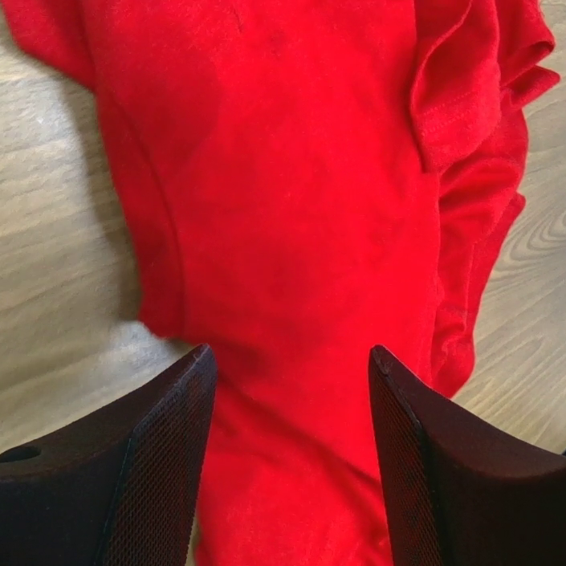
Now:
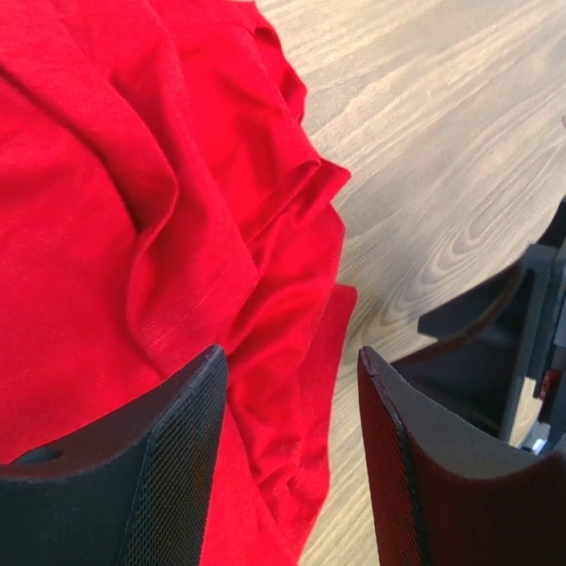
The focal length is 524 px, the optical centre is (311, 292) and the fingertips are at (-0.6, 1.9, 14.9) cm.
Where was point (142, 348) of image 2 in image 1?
[418, 132]
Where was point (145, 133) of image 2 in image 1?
out of view
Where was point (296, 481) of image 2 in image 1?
[453, 350]
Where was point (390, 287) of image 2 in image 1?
[539, 216]
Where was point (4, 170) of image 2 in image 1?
out of view
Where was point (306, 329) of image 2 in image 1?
[502, 202]
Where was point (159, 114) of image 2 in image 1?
out of view
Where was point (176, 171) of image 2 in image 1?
out of view
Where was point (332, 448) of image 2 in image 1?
[478, 337]
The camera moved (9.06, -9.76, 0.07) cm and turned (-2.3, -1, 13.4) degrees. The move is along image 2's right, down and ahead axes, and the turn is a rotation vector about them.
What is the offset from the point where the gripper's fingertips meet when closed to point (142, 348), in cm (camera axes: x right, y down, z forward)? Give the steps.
Match in image 1: (418, 132)
Lens distortion: small
Without the rotation = (418, 132) rotated by (2.3, 1, -13.4) degrees = (386, 86)
Shift in y = 86 - 348 = -262 px
Pixels from centre = 86 - 292 = -206 px
Depth = (focal length * move down - pixels from centre * move ahead) / shift = (524 * (-9.76) - (-206) * 0.07) / (-262) = (-5114.24 - (-14.42)) / (-262) = -5099.82 / (-262) = 19.5 cm
Right of the camera = (x - centre x) * depth / focal length = (142 - 311) * 19.5 / 524 = -6.3 cm
Down from the camera = (y - centre y) * depth / focal length = (348 - 292) * 19.5 / 524 = 2.1 cm
Offset = (right, down, depth) - fingertips = (-6.3, 2.1, 19.5) - (-0.6, 1.9, 14.9) = (-5.7, 0.2, 4.6) cm
Between the fingers? no
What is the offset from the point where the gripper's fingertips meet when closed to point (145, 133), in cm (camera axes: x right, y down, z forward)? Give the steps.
Match in image 1: out of view, so can't triangulate
Estimated depth ≈ 20.2 cm
Right of the camera = (x - centre x) * depth / focal length = (145 - 311) * 20.2 / 524 = -6.4 cm
Down from the camera = (y - centre y) * depth / focal length = (133 - 292) * 20.2 / 524 = -6.1 cm
Offset = (right, down, depth) - fingertips = (-6.4, -6.1, 20.2) - (-0.6, 1.9, 14.9) = (-5.8, -8.0, 5.3) cm
Between the fingers? no
